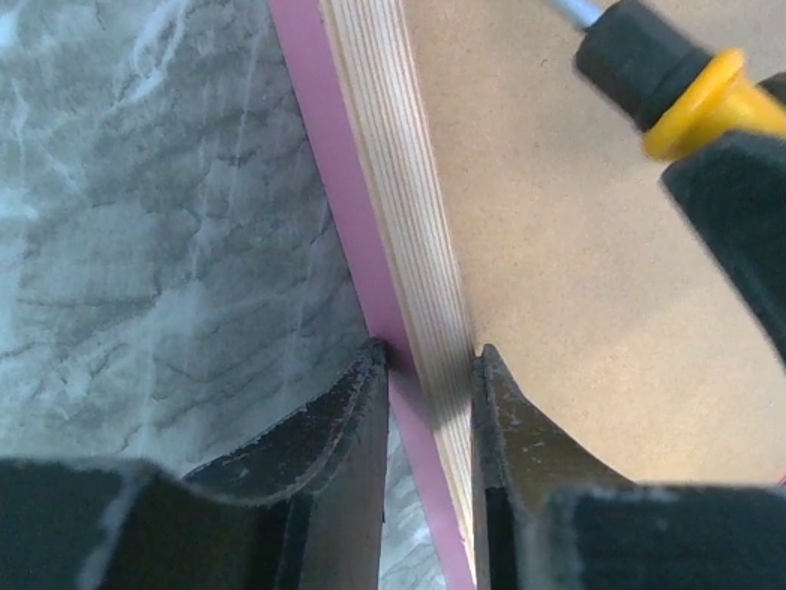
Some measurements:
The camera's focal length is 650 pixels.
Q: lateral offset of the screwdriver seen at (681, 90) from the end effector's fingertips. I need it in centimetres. right 3.7cm
